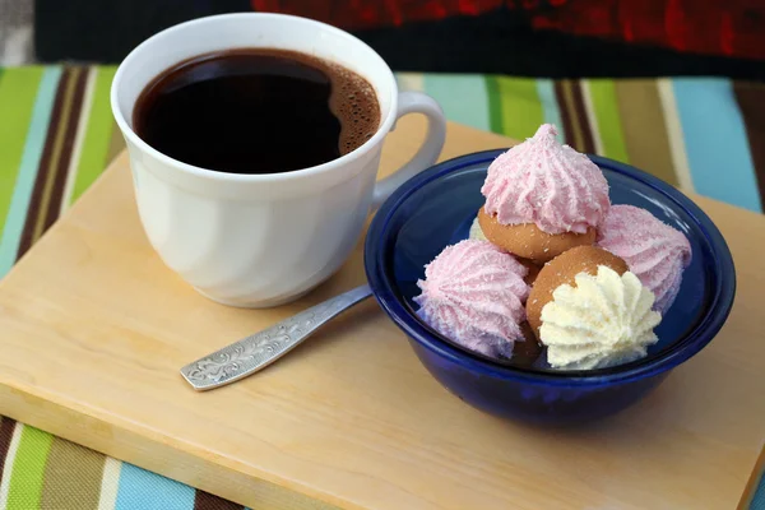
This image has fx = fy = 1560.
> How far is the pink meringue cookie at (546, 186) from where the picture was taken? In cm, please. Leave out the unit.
47
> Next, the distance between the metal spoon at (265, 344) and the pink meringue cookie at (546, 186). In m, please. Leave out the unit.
0.10
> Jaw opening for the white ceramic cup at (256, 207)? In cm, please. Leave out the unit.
9
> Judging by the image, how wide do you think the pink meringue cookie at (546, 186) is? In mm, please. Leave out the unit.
38
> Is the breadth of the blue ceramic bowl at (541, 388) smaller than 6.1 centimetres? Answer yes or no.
no
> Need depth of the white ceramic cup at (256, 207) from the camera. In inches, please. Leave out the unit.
19
